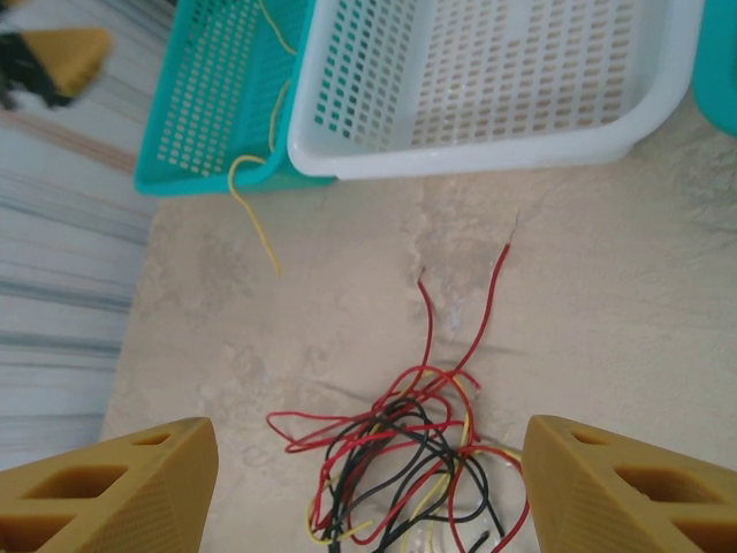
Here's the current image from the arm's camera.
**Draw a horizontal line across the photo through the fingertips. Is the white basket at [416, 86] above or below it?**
above

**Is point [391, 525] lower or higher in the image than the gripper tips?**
lower

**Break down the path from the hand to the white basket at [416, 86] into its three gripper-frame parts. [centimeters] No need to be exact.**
4 centimeters to the right, 4 centimeters up, 39 centimeters forward

